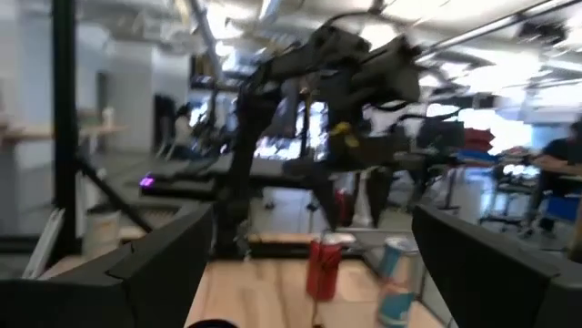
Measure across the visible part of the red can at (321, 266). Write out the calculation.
Actual size ≈ 6.0 cm
Edges: (307, 265), (337, 269)
Apparent size = sqrt((337 - 307)^2 + (269 - 265)^2) = 30 px
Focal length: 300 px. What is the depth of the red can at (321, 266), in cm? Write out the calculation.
Distance = focal length * actual size / apparent size = 300 * 6.0 / 30 = 60.0 cm
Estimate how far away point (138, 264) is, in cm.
6.2
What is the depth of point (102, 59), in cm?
453.3
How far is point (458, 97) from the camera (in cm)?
486.8
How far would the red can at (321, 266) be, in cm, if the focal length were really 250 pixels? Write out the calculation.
Distance = focal length * actual size / apparent size = 250 * 6.0 / 30 = 50.0 cm
